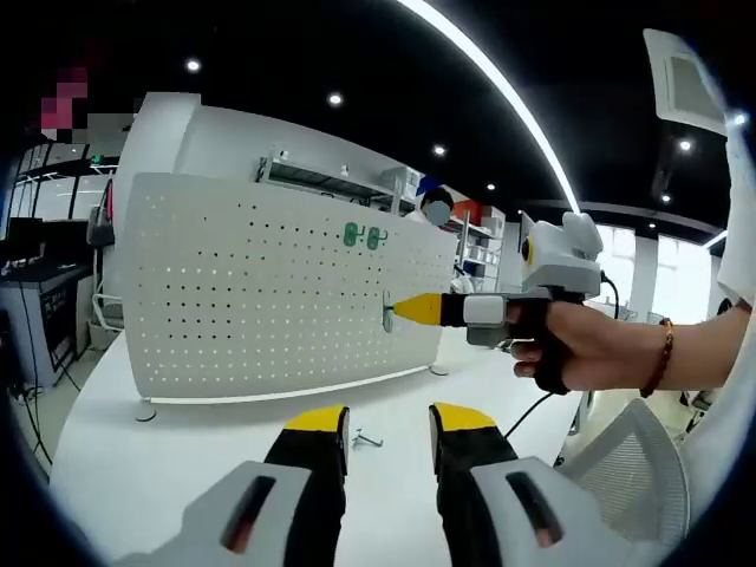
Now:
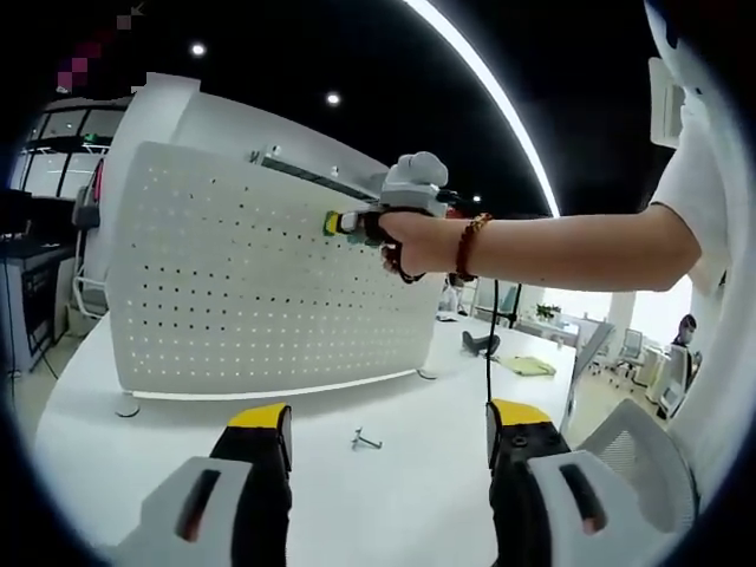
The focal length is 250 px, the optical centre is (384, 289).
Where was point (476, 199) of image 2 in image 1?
[490, 187]
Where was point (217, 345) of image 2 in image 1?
[227, 352]
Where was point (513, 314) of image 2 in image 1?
hidden
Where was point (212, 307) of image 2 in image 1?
[223, 317]
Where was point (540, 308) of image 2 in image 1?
hidden
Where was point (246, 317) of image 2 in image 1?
[259, 324]
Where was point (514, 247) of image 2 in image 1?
moved
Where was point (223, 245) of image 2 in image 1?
[229, 259]
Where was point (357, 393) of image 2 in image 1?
[368, 392]
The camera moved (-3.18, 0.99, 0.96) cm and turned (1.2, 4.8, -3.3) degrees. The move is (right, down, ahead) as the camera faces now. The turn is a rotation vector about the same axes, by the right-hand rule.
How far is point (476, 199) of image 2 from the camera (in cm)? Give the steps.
Same point in image 1: (490, 187)
Lens distortion: too large to triangulate
Depth ≈ 462.6 cm
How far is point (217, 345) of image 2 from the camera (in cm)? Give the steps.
Same point in image 1: (227, 352)
Lens distortion: too large to triangulate
Depth ≈ 31.1 cm
